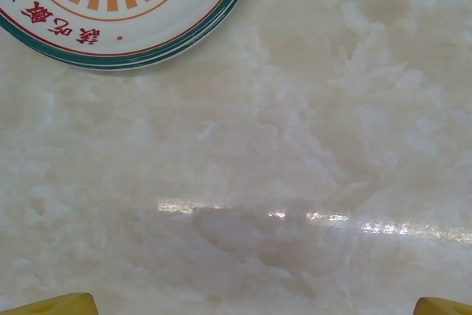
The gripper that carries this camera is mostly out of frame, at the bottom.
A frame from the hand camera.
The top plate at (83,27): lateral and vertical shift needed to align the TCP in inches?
Shift it 4.7 inches to the left and 3.2 inches up.

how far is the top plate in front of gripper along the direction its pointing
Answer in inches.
About 6.9 inches, forward only.

